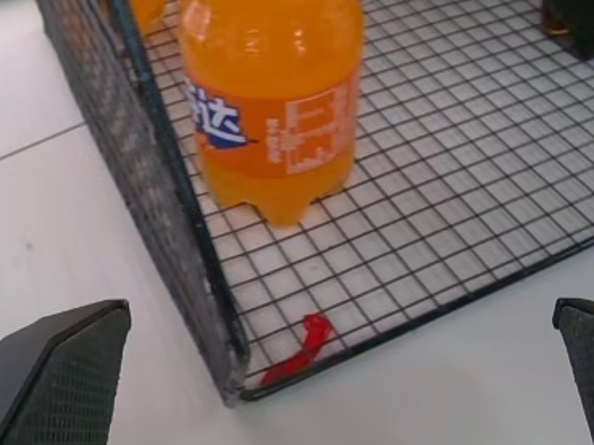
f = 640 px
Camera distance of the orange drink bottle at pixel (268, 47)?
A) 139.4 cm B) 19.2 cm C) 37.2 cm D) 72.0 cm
B
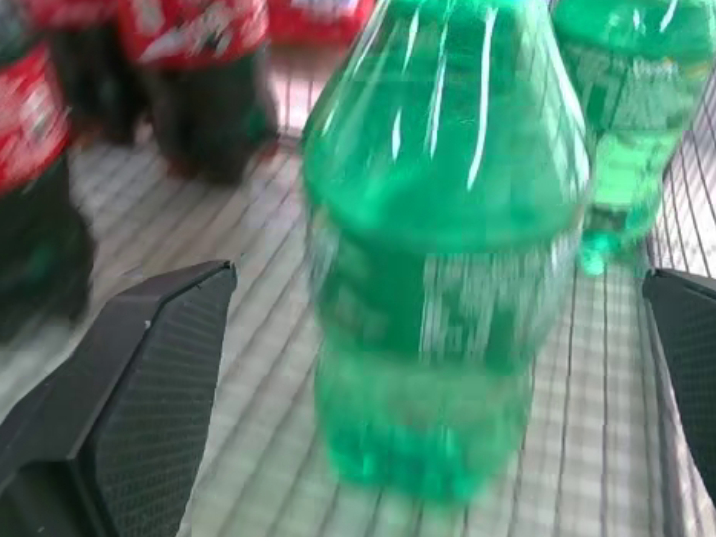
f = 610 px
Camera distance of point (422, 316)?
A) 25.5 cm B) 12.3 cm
B
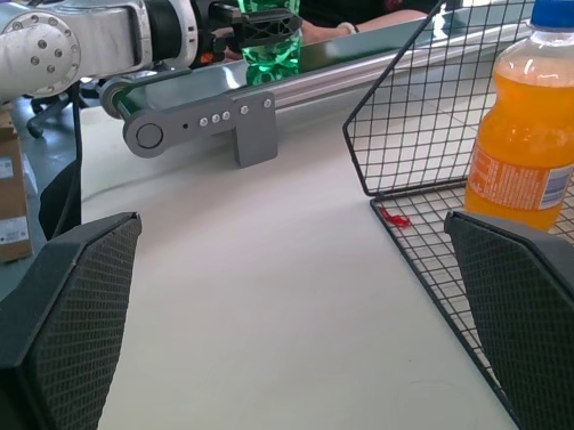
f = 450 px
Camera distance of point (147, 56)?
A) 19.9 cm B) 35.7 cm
B
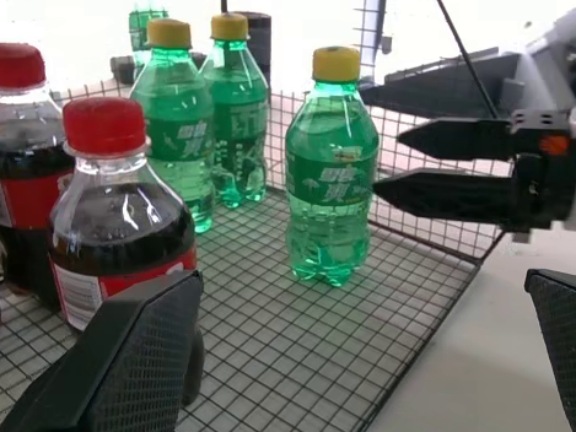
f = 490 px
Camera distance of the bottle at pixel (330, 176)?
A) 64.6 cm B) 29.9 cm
B
